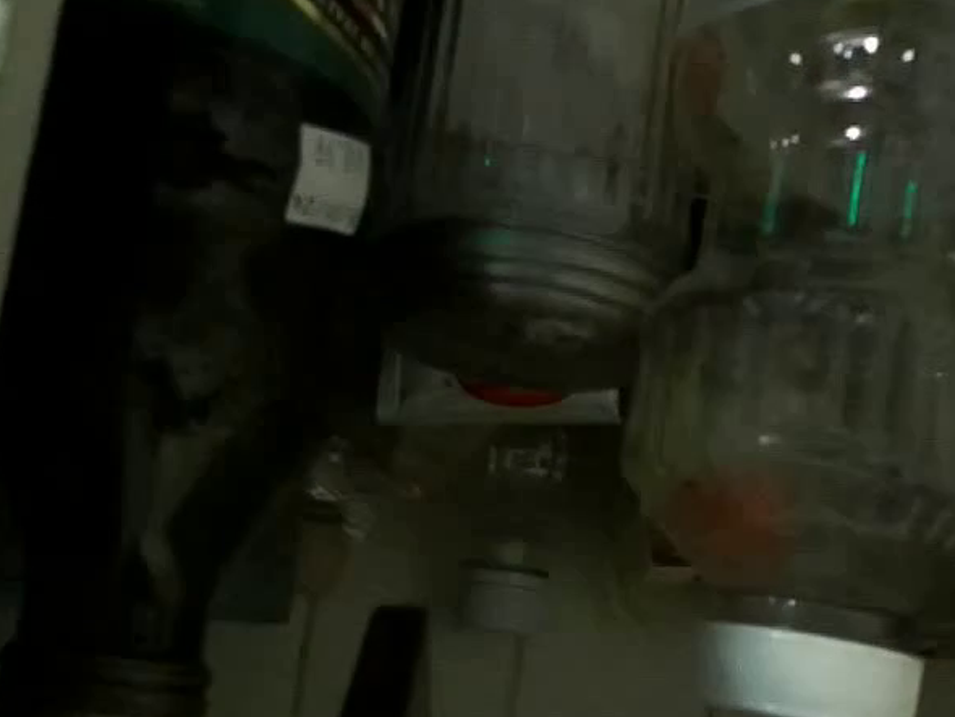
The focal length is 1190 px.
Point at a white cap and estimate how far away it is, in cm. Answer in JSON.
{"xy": [793, 675], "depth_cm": 19.8}
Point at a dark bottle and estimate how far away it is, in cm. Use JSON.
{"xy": [225, 36], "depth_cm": 20.0}
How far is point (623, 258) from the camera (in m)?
0.251
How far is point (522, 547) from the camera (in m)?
0.431
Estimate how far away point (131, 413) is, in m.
0.201
